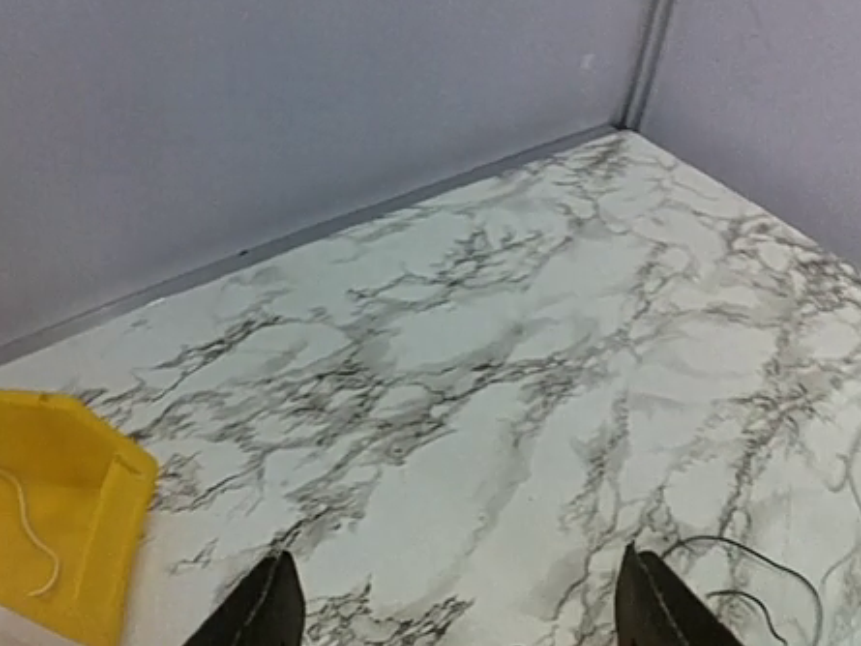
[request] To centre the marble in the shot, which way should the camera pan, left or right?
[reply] Right
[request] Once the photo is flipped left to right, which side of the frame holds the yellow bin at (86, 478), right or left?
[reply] Right
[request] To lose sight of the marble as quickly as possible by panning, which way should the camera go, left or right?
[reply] Left
